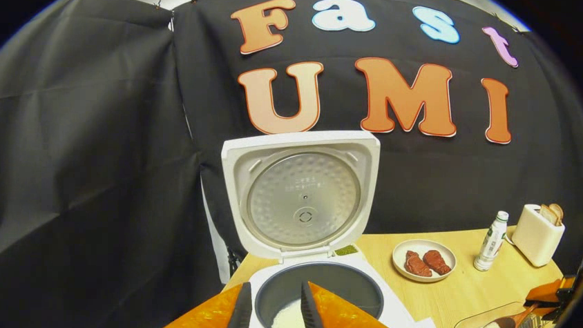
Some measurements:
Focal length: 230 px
Is it the case that pixel (358, 57) is closer to the camera than pixel (334, 280)? True or false?
false
Is it the case that pixel (167, 129) is closer to the camera than the grey inner pot at (343, 287)? True or false?
false
Is it the case that pixel (231, 306) is closer to the camera than pixel (159, 164)? True or false?
true
Please report the distance between the lens and pixel (145, 137).
Looks like 66.0 centimetres.
Could you check if pixel (144, 68) is closer to the camera than 40 centimetres? True or false?
false
